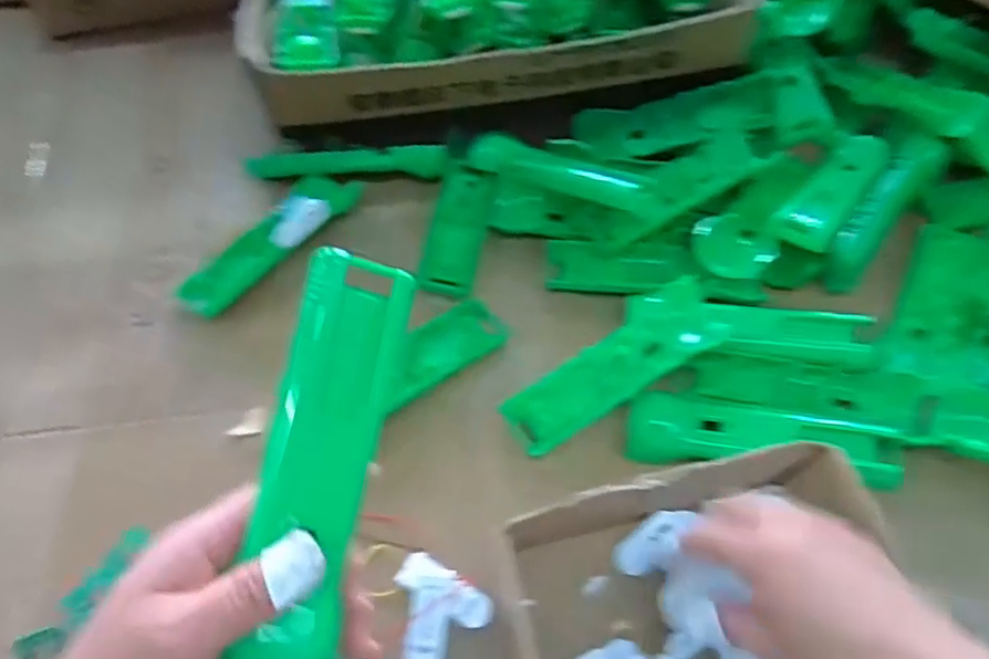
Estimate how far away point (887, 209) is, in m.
0.521
